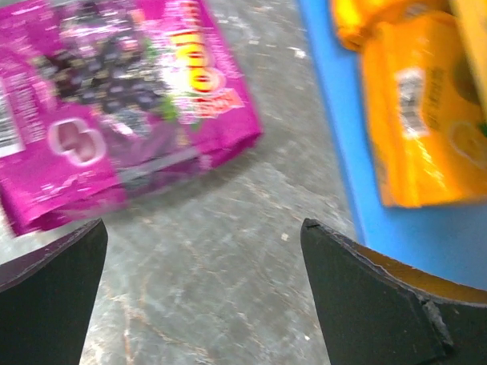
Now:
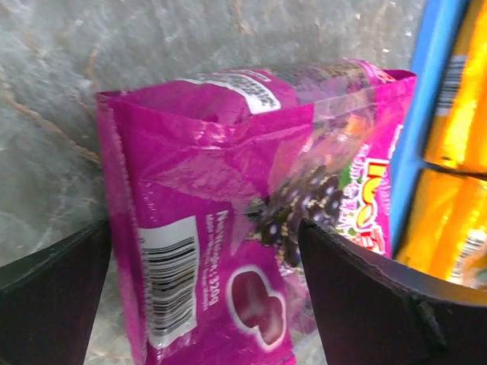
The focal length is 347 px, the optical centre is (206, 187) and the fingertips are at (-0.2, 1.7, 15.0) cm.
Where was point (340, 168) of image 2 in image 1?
[133, 40]
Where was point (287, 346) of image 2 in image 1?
[106, 165]
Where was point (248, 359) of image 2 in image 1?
[70, 172]
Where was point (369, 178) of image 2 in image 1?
[180, 46]
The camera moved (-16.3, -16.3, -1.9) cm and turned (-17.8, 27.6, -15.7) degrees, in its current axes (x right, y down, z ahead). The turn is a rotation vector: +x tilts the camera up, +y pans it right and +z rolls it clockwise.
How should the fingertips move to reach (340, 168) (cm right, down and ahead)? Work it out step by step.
In image 1: (133, 40)
Lens distortion: small
Corrected for the turn = (133, 40) rotated by (17.8, -27.6, 15.7) degrees = (-37, -235)
Disparity in y = -235 - 168 = -403 px
Pixels from centre = -235 - 187 = -422 px
Depth = (focal length * move down - pixels from centre * move ahead) / disparity = (347 * (-16.3) - (-422) * (-1.9)) / (-403) = (-5656.1 - 801.8) / (-403) = -6457.9 / (-403) = 16.0 cm
Right of the camera = (x - centre x) * depth / focal length = (340 - 206) * 16.0 / 347 = 6.2 cm
Down from the camera = (y - centre y) * depth / focal length = (168 - 187) * 16.0 / 347 = -0.9 cm
From the fingertips = (right, down, depth) - fingertips = (6.2, -0.9, 16.0) - (-0.2, 1.7, 15.0) = (6.4, -2.6, 1.0) cm
Between the fingers? no
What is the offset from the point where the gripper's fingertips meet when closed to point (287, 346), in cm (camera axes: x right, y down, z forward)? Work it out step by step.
In image 1: (106, 165)
Lens distortion: small
Corrected for the turn = (106, 165) rotated by (17.8, -27.6, 15.7) degrees = (-115, -48)
Disparity in x = -115 - 287 = -402 px
Pixels from centre = -115 - 206 = -321 px
Depth = (focal length * move right - pixels from centre * move ahead) / disparity = (347 * (-16.3) - (-321) * (-1.9)) / (-402) = (-5656.1 - 609.9) / (-402) = -6266 / (-402) = 15.6 cm
Right of the camera = (x - centre x) * depth / focal length = (287 - 206) * 15.6 / 347 = 3.6 cm
Down from the camera = (y - centre y) * depth / focal length = (346 - 187) * 15.6 / 347 = 7.1 cm
From the fingertips = (right, down, depth) - fingertips = (3.6, 7.1, 15.6) - (-0.2, 1.7, 15.0) = (3.8, 5.4, 0.6) cm
Between the fingers? no
